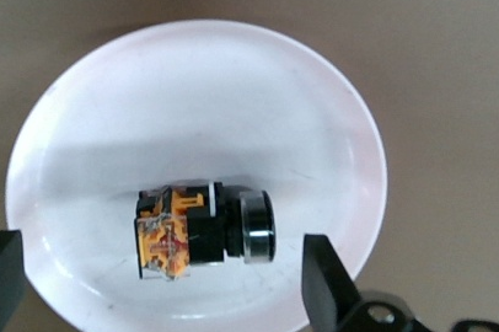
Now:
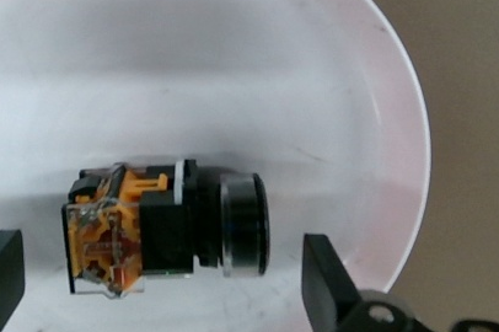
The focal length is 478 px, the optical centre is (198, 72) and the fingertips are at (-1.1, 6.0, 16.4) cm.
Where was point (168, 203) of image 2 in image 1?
[206, 216]
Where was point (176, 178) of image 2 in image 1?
[210, 197]
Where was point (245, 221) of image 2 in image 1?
[258, 225]
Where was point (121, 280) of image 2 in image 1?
[174, 269]
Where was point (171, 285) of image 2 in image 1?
[208, 271]
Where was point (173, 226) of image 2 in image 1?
[210, 231]
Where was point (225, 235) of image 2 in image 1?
[245, 235]
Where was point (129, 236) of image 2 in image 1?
[179, 239]
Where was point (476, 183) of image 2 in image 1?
[422, 189]
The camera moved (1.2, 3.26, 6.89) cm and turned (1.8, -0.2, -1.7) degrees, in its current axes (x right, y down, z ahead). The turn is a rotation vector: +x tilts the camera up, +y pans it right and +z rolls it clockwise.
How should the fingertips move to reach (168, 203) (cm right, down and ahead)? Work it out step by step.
Same point in image 1: (206, 216)
Lens distortion: small
With the camera's turn undone = (206, 216) rotated by (-1.8, 0.2, 1.7) degrees = (203, 233)
Shift in x = 203 - 168 = 35 px
Pixels from centre = 203 - 198 = 5 px
Depth = (focal length · move right - pixels from centre · move ahead) / shift = (478 · 1.2 - 5 · 6.89) / 35 = (573.6 - 34.45) / 35 = 539.15 / 35 = 15.4 cm
Right of the camera = (x - centre x) · depth / focal length = (168 - 198) · 15.4 / 478 = -1.0 cm
Down from the camera = (y - centre y) · depth / focal length = (203 - 72) · 15.4 / 478 = 4.2 cm
From the fingertips = (right, down, depth) - fingertips = (-1.0, 4.2, 15.4) - (-1.1, 6.0, 16.4) = (0.1, -1.8, -1.0) cm
Would closing now pinch that exact spot? no
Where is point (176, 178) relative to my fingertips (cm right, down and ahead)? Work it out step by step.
Same point in image 1: (210, 197)
Lens distortion: small
With the camera's turn undone = (210, 197) rotated by (-1.8, 0.2, 1.7) degrees = (208, 214)
Shift in y = 214 - 178 = 36 px
Pixels from centre = 214 - 72 = 142 px
Depth = (focal length · move down - pixels from centre · move ahead) / shift = (478 · 3.26 - 142 · 6.89) / 36 = (1558.28 - 978.38) / 36 = 579.9 / 36 = 16.1 cm
Right of the camera = (x - centre x) · depth / focal length = (176 - 198) · 16.1 / 478 = -0.7 cm
Down from the camera = (y - centre y) · depth / focal length = (178 - 72) · 16.1 / 478 = 3.6 cm
From the fingertips = (right, down, depth) - fingertips = (-0.7, 3.6, 16.1) - (-1.1, 6.0, 16.4) = (0.4, -2.4, -0.3) cm
Would closing now pinch that exact spot? no
